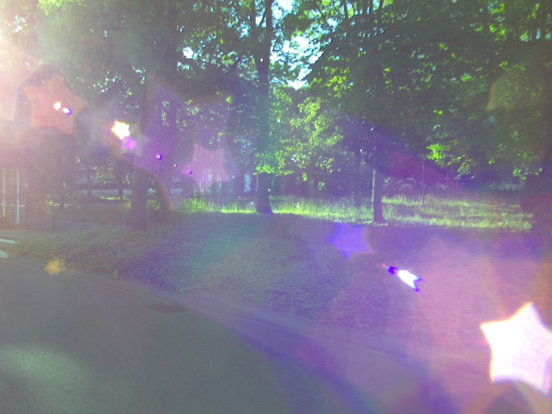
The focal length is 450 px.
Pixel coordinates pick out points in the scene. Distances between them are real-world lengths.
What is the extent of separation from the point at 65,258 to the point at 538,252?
9510mm

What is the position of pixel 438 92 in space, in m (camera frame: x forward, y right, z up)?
(10.75, 3.64, 2.54)

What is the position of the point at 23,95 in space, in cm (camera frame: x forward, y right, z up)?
(2199, -1312, 559)

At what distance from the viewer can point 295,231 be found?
595 inches

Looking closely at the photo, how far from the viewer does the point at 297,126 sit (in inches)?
1386

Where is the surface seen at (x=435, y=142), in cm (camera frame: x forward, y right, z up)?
(1443, 478, 192)

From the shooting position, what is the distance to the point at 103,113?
14.7 m

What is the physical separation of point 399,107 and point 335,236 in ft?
15.2

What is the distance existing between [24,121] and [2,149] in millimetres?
1947

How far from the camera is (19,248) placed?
10.6m

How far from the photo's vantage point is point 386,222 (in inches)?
617

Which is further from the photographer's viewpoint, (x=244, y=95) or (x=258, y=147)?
(x=258, y=147)

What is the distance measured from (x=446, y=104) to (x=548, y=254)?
11.6ft

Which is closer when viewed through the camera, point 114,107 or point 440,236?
point 440,236

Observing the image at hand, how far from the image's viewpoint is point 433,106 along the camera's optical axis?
33.0 ft

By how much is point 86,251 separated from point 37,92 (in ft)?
50.6

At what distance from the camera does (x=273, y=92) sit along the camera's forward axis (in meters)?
14.7

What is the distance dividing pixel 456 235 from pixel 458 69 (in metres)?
4.62

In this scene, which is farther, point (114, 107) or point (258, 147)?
point (258, 147)

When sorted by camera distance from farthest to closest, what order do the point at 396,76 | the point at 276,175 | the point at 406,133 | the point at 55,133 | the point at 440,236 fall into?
the point at 55,133
the point at 276,175
the point at 440,236
the point at 406,133
the point at 396,76

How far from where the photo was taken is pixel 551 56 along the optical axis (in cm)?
898

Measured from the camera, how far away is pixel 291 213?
22.4 meters

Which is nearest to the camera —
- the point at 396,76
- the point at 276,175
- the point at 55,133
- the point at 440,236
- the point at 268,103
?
the point at 396,76
